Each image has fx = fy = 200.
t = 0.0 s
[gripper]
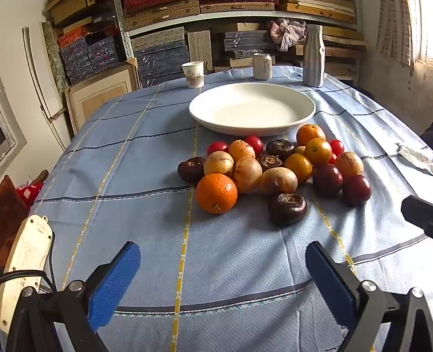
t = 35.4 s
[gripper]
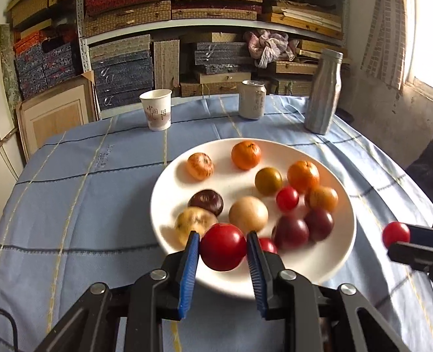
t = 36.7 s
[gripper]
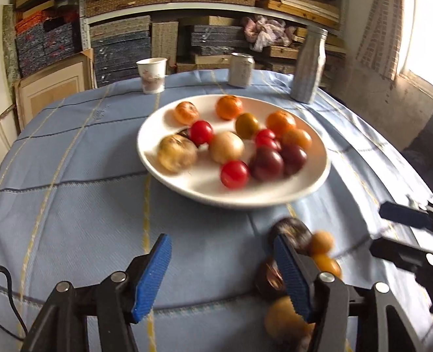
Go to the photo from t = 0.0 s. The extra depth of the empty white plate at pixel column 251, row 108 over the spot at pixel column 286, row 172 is 8 in.
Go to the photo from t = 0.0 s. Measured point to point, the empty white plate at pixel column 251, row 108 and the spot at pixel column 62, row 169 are 18 in apart.
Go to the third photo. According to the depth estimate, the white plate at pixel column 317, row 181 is 8 in from the camera.
